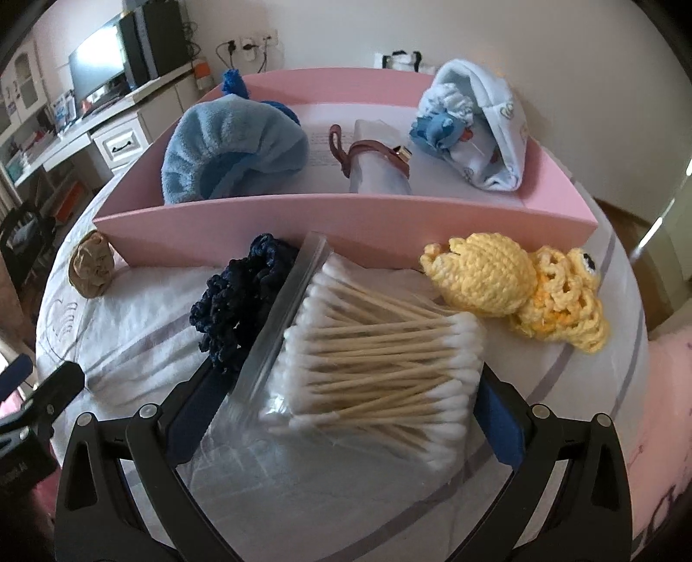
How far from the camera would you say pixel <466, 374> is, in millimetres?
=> Around 80 millimetres.
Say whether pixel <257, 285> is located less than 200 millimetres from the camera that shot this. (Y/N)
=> Y.
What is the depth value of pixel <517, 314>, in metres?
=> Approximately 0.099 metres.
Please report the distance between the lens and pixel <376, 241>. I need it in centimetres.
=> Pixel <376, 241> sits about 11.3 centimetres away.
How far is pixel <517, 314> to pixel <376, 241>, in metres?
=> Roughly 0.072 metres in a straight line.
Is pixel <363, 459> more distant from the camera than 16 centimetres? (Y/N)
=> N.
